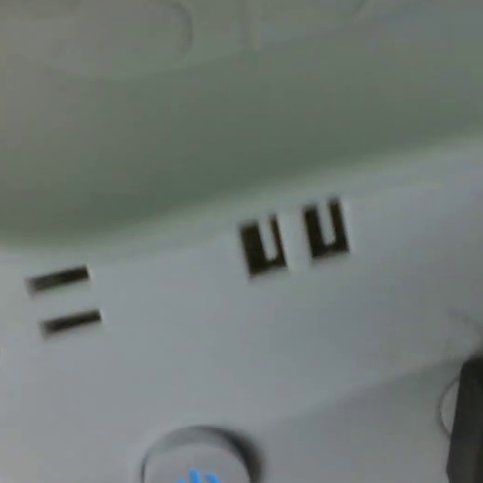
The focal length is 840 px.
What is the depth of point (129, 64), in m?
0.109
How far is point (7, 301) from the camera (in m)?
0.113
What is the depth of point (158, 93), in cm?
10.3
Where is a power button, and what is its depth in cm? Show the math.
Location: (194, 465)
Edge pixels: (142, 480), (250, 480)
Size in the image = 250 - 142 = 108 px
Real size ≈ 1.6 cm
Depth = focal length × real size / size in the image = 840 × 1.6 / 108 = 12.4 cm
